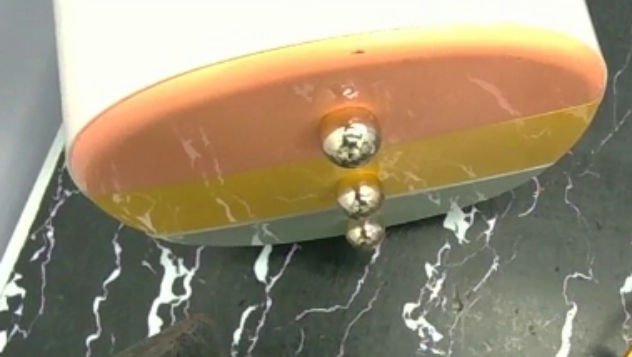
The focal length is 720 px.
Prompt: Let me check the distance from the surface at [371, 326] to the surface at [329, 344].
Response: 29 mm

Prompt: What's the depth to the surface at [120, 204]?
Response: 322 mm

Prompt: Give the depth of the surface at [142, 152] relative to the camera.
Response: 274 mm

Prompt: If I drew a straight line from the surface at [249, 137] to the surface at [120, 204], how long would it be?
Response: 78 mm

